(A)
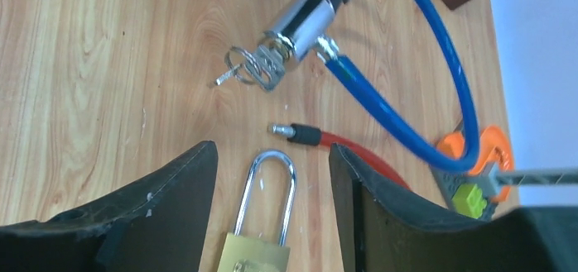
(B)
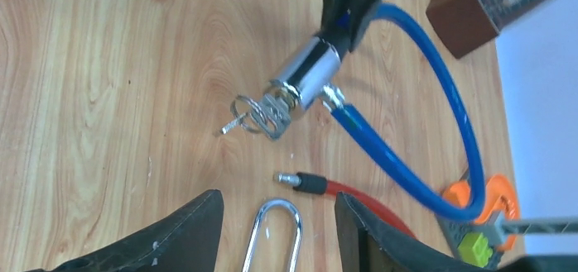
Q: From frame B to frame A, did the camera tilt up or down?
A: down
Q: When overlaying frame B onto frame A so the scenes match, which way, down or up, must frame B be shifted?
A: up
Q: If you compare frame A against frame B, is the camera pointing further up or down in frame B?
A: up
